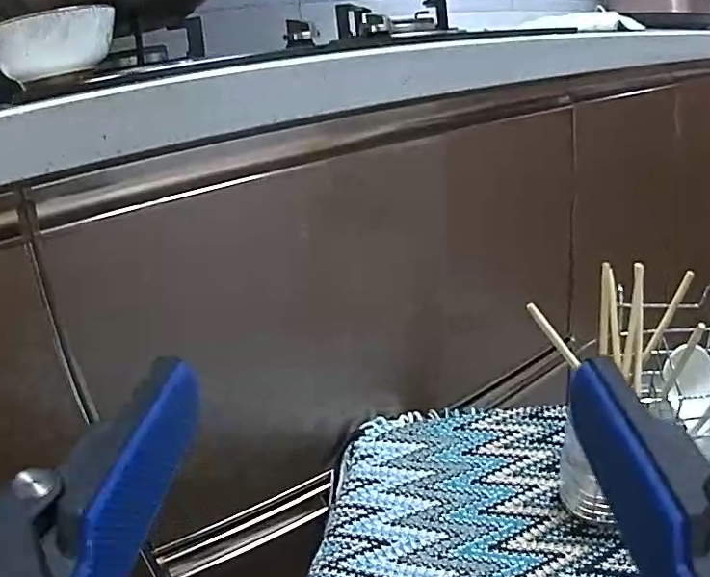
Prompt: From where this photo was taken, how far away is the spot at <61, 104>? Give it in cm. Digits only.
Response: 32.6

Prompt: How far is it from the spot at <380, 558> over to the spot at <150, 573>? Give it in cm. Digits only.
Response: 21.8

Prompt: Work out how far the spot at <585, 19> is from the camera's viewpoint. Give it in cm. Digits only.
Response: 84.8

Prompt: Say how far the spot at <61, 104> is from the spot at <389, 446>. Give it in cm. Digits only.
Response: 39.3

